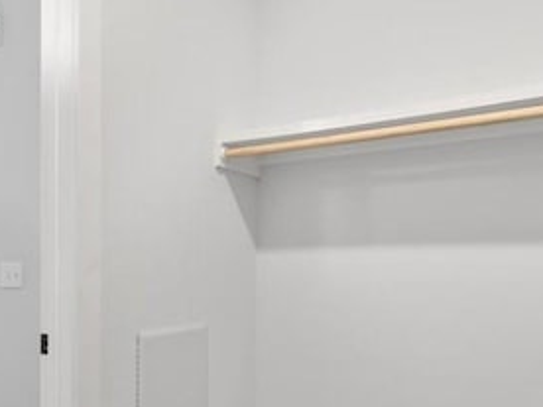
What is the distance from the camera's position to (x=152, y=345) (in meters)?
1.75

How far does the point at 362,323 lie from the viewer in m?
2.17

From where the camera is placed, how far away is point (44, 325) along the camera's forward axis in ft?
4.80

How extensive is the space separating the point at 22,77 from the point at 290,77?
4.33ft

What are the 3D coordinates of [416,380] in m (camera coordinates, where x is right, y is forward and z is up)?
(0.49, 2.06, -0.61)

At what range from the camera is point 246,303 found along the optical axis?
7.48 ft

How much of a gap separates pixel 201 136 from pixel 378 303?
33.9 inches

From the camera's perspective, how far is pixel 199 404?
1.96 metres

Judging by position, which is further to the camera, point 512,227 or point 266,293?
point 266,293

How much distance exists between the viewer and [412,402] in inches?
81.1

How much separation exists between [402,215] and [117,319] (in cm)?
107

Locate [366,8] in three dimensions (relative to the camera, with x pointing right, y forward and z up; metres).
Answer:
(0.33, 2.30, 0.70)

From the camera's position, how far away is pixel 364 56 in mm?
2286

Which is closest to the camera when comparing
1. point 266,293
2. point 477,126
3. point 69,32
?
point 69,32

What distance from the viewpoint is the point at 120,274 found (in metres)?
1.65

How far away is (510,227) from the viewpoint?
1993 mm

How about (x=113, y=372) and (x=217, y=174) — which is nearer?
(x=113, y=372)

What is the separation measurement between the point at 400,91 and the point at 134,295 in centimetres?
119

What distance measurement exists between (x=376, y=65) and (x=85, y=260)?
4.31ft

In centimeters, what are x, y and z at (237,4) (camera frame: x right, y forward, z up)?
(-15, 234, 75)

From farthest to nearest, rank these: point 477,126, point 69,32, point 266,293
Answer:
1. point 266,293
2. point 477,126
3. point 69,32

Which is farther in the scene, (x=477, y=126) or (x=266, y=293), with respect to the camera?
(x=266, y=293)

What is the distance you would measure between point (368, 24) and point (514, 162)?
2.37ft
